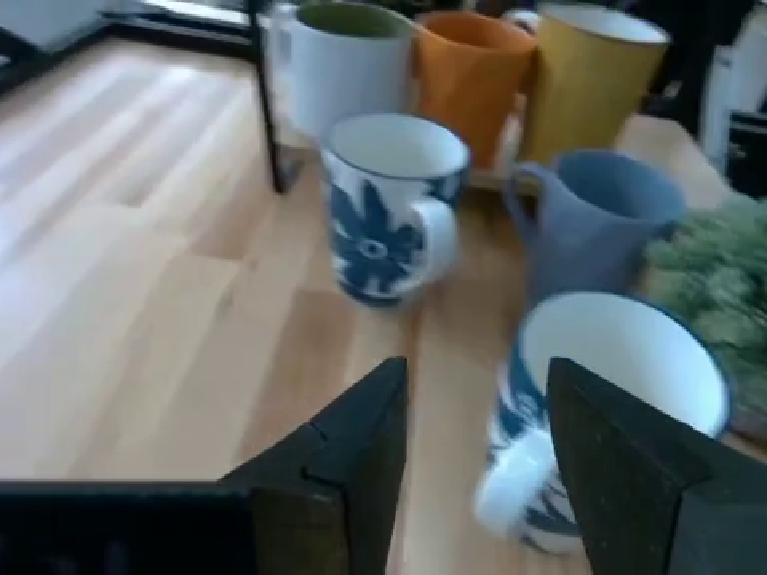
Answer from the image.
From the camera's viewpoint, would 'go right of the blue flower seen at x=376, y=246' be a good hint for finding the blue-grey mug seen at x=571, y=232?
Yes
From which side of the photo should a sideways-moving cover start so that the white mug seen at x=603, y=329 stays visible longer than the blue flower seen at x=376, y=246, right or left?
Left
